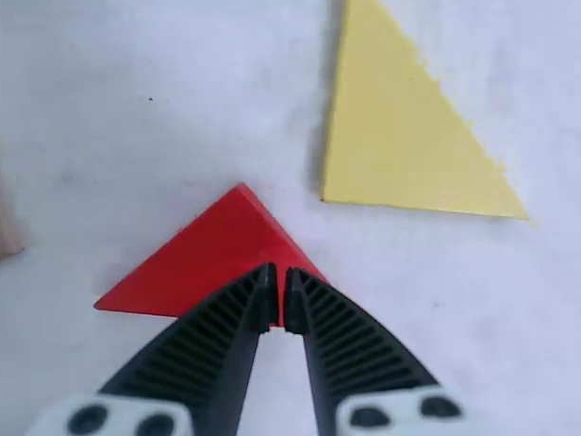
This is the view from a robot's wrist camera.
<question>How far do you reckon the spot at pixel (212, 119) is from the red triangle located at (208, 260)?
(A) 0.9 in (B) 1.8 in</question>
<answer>B</answer>
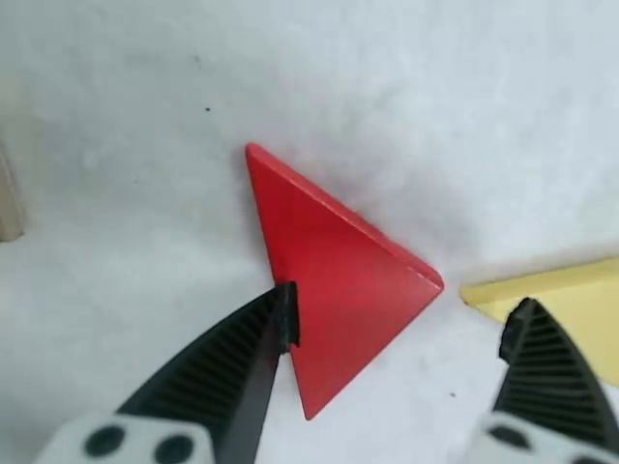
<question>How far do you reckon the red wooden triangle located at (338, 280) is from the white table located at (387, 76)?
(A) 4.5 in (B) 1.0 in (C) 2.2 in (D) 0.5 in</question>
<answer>C</answer>
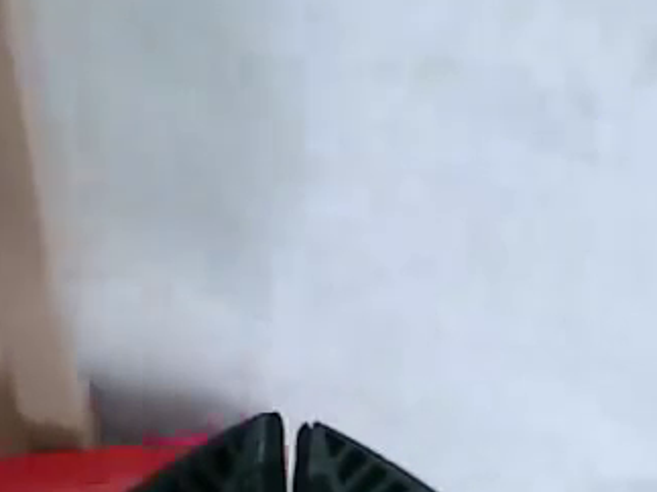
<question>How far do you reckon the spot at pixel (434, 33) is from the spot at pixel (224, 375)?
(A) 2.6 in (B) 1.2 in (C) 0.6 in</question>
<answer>A</answer>
